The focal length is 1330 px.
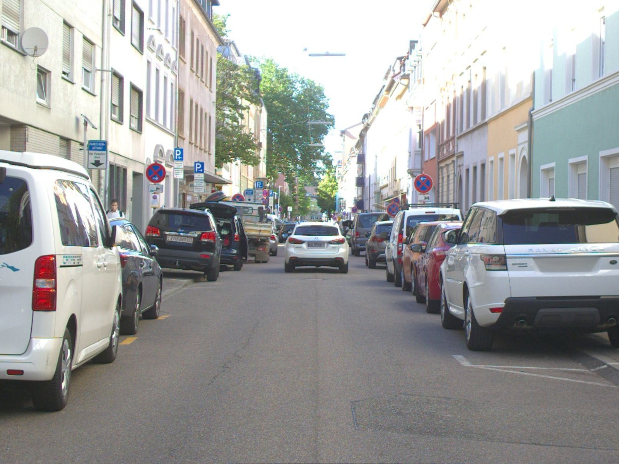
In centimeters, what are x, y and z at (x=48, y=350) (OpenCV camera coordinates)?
(-188, 85, 960)

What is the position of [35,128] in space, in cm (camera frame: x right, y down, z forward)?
(-584, -220, 2828)

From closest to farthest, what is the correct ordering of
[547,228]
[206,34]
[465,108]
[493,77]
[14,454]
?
[14,454]
[547,228]
[493,77]
[465,108]
[206,34]

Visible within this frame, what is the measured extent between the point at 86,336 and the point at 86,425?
1180 mm

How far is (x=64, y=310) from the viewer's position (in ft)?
32.2

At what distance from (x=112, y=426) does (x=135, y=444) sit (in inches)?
30.9

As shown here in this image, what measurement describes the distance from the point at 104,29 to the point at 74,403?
2723 centimetres

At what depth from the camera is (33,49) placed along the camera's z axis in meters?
27.7

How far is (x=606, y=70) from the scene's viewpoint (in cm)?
2820

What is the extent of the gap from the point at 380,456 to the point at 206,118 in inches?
2273

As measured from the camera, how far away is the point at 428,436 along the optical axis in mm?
9314

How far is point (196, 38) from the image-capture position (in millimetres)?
61062

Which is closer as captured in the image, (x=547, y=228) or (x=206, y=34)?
(x=547, y=228)

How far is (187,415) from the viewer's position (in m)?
10.1

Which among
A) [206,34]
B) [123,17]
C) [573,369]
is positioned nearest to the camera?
[573,369]

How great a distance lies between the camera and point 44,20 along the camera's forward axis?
2855 cm

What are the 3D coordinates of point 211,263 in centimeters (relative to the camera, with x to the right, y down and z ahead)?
(-232, 73, 3122)

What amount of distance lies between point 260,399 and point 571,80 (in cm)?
2276

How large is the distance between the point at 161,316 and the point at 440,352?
19.0ft

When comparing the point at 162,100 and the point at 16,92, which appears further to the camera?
the point at 162,100

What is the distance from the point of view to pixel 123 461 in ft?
27.0

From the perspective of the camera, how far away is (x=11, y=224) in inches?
376

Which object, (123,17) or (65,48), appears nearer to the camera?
(65,48)
